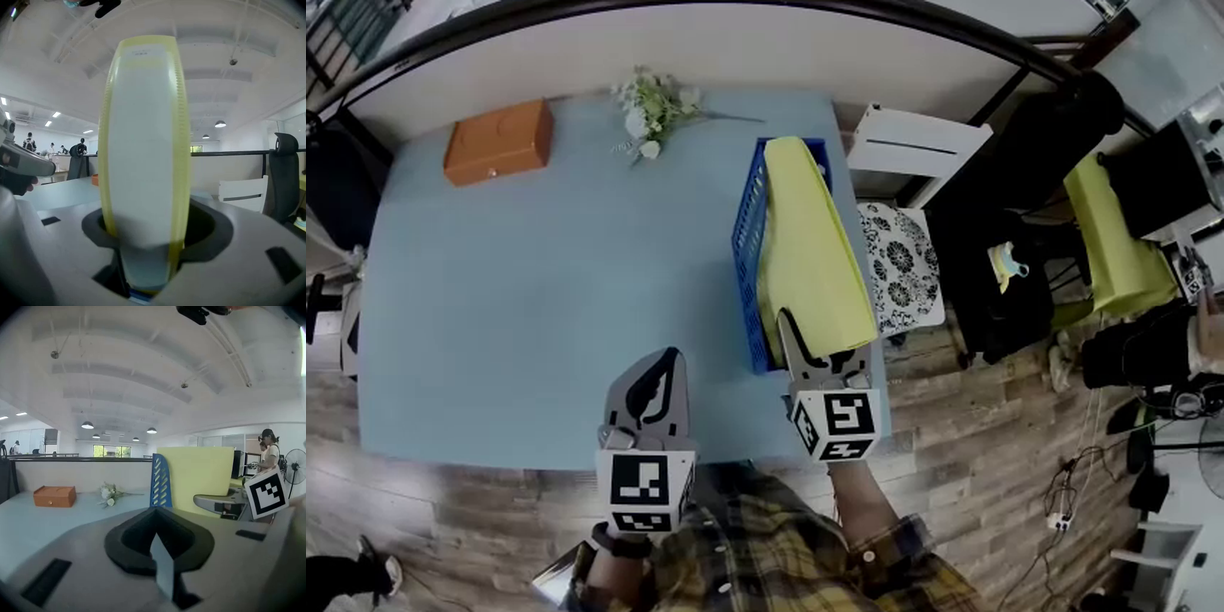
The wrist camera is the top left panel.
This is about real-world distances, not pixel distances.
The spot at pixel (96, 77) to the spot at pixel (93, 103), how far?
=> about 0.98 meters
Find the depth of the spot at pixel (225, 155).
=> about 0.55 meters
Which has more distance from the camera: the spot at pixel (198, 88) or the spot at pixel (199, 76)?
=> the spot at pixel (198, 88)
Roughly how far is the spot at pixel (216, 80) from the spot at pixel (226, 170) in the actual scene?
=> about 3.61 meters
